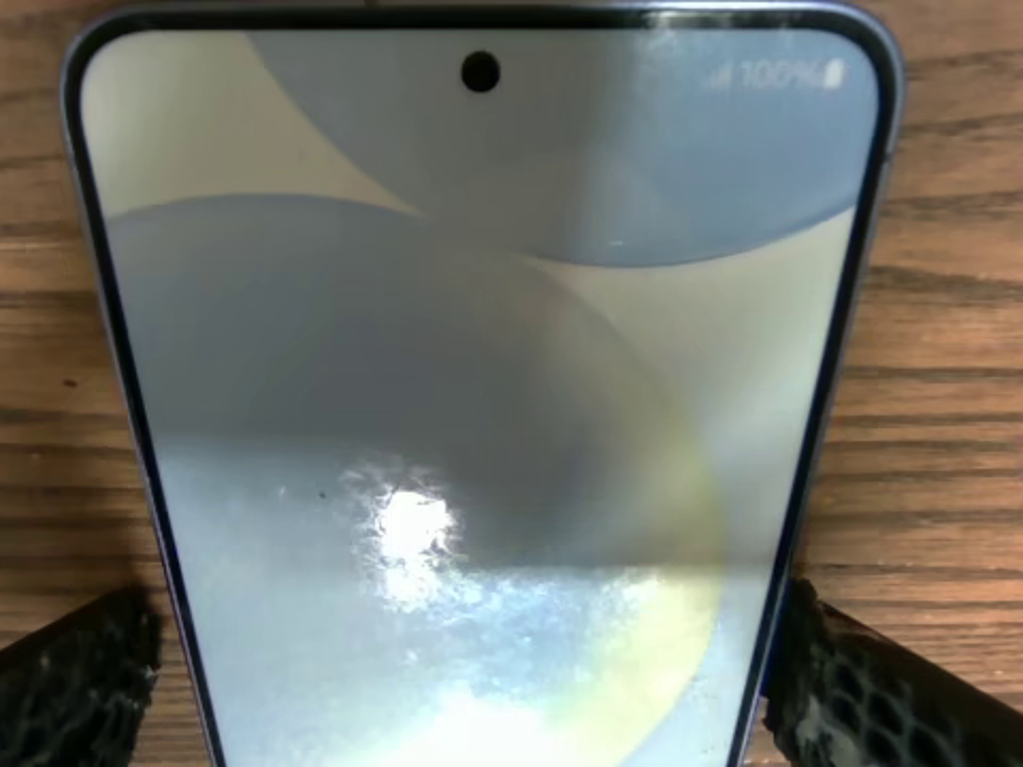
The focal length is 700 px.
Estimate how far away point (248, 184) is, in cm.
6.7
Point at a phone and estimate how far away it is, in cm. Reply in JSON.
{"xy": [480, 231], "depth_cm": 6.9}
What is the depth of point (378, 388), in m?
0.076
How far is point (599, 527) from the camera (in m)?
0.085
